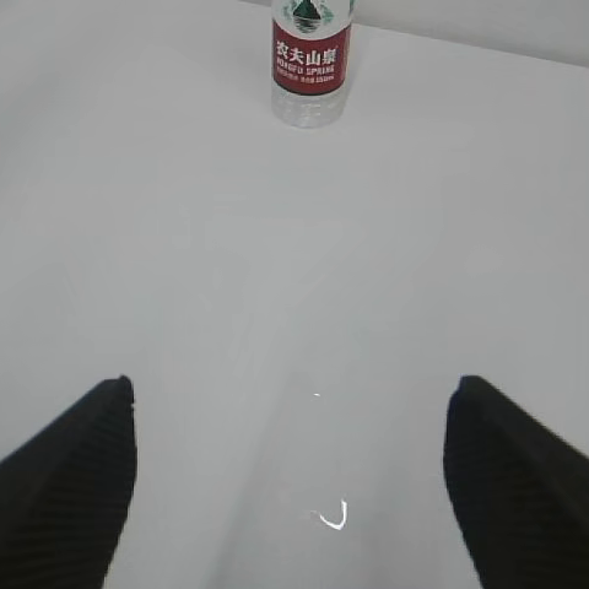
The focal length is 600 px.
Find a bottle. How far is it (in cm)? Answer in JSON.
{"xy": [311, 39], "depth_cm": 45.4}
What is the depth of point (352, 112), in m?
0.534
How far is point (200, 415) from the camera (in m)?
0.355
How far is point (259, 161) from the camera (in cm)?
49.1
